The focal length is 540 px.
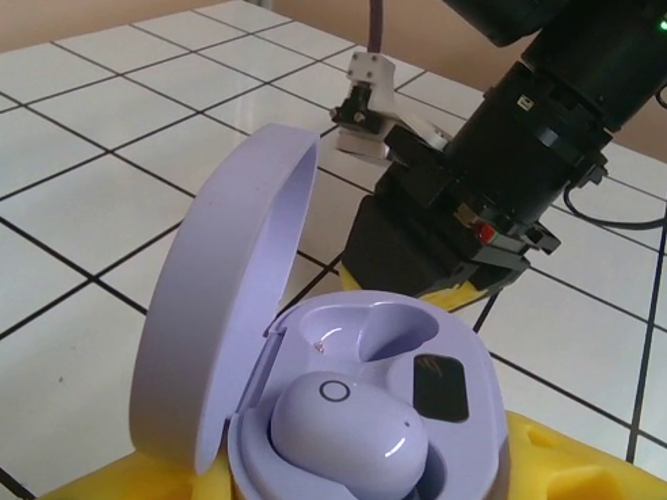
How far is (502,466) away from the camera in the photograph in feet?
0.230

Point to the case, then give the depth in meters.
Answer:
(210,305), 0.055 meters

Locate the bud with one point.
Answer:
(346, 441)

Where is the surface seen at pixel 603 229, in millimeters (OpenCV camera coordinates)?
(228, -17, 443)

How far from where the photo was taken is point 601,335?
341 millimetres

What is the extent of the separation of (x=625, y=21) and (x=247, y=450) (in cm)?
22.1

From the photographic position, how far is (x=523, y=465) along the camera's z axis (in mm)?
68

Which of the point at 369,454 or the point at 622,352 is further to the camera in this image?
the point at 622,352

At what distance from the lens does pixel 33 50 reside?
0.525 meters

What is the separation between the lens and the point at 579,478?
0.068 metres

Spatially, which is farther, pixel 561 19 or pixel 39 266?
pixel 39 266

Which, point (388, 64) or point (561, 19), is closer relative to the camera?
point (561, 19)

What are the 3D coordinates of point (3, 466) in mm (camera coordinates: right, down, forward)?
(-137, 90, 224)

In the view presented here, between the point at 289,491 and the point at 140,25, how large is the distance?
0.664m

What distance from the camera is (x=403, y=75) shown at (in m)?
0.636

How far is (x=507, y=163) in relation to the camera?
23.2 centimetres

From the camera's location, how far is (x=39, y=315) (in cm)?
28.7

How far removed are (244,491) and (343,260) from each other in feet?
0.675

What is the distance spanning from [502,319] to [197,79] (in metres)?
0.379
